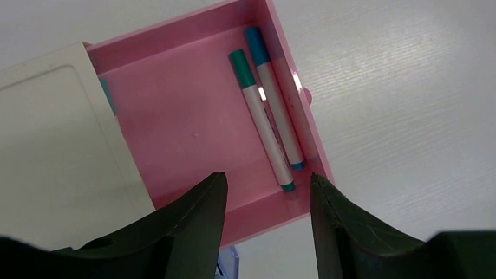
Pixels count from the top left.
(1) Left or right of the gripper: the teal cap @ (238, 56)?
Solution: Left.
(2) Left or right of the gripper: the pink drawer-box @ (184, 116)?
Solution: Left.
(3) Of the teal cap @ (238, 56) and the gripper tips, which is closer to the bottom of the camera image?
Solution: The gripper tips.
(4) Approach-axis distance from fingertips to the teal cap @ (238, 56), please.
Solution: ~14.1 centimetres.
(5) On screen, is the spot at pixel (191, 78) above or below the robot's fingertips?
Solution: Above.
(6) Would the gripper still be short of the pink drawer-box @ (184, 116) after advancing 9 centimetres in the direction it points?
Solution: Yep.
